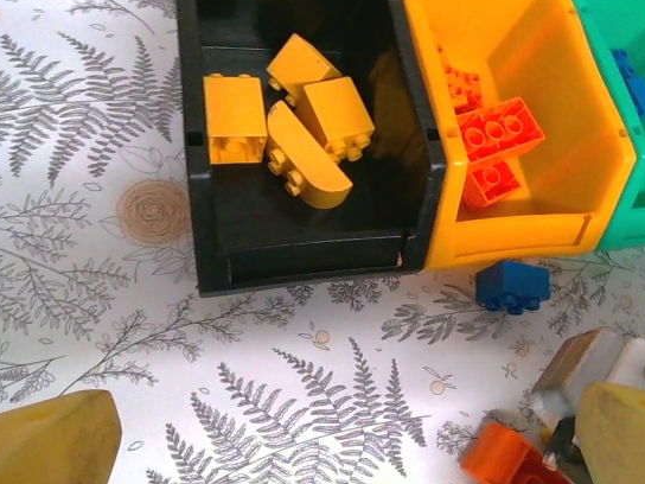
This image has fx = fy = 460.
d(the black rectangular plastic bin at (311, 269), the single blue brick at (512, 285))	119mm
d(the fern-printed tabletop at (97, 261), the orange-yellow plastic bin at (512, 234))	228mm
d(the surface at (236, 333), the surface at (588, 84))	251mm
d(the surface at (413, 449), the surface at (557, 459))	97mm
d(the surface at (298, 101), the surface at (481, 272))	157mm
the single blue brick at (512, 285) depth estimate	262mm
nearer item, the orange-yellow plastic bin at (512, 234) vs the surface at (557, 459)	The surface at (557, 459)
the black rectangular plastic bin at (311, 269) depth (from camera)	236mm
